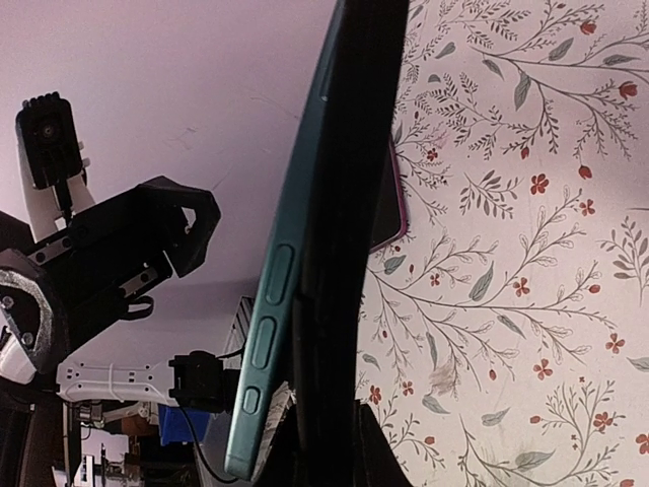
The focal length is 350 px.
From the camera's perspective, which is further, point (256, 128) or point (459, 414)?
point (256, 128)

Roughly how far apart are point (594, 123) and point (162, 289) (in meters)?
0.708

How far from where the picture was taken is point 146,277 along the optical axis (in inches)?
8.26

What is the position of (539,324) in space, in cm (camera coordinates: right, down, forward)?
(14.9, 5.7, 20.6)

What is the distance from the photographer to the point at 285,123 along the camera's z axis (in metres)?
0.596

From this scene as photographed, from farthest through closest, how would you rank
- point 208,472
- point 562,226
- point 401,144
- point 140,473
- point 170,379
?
1. point 140,473
2. point 208,472
3. point 170,379
4. point 401,144
5. point 562,226

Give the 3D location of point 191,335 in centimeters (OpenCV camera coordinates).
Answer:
(-29.6, 20.4, 70.3)

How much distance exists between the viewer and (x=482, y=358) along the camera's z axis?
0.784 feet

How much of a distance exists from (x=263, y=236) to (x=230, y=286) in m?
0.127

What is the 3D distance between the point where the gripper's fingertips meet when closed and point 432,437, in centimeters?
21.8

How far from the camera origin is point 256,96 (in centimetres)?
55.5

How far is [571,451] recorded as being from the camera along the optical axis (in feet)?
0.512

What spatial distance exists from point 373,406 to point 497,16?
1.401 feet

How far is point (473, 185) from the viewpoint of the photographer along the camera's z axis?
28.4cm

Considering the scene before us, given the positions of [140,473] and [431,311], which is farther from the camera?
[140,473]

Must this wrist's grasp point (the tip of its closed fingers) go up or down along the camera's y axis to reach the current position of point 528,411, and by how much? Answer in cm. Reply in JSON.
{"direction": "down", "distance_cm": 6.6}

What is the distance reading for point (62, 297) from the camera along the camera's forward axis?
0.163 metres

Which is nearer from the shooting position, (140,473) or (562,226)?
(562,226)

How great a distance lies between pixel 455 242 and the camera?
28.8 cm

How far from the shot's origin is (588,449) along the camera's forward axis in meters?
0.147

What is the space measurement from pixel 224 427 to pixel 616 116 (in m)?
0.810

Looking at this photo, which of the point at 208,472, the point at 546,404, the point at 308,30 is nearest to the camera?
the point at 546,404

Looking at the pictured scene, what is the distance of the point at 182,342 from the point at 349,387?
29.21 inches

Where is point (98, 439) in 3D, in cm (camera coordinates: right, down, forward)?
(-233.6, 202.8, 261.9)

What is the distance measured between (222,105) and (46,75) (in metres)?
0.317

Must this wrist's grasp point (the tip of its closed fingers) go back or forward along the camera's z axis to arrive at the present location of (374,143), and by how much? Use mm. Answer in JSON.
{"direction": "back", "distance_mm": 39}

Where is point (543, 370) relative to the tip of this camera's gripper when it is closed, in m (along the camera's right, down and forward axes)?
(0.147, 0.036, 0.101)
